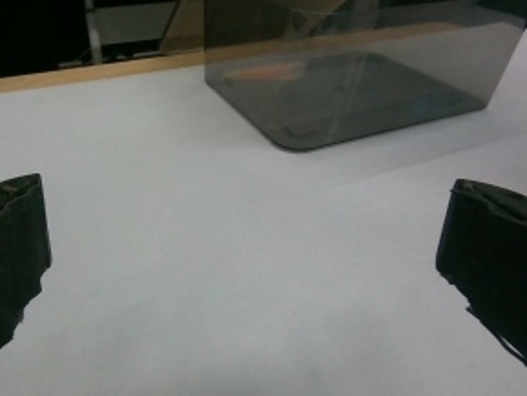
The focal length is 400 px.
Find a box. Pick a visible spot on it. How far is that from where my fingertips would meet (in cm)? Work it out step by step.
Where the fingertips would meet: at (239, 203), depth: about 11.4 cm
Box: at (360, 50), depth: about 25.7 cm
Ahead = object depth - fingertip depth = 25.7 - 11.4 = 14.3 cm
Right of the fingertips: about 9.1 cm
Down from the fingertips: about -9.1 cm
Distance = sqrt(ahead^2 + right^2 + down^2) = sqrt(14.3^2 + 9.1^2 + (-9.1)^2) = 19.2 cm
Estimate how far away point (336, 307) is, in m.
0.19
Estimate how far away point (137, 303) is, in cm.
18.7
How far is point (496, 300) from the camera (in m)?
0.07
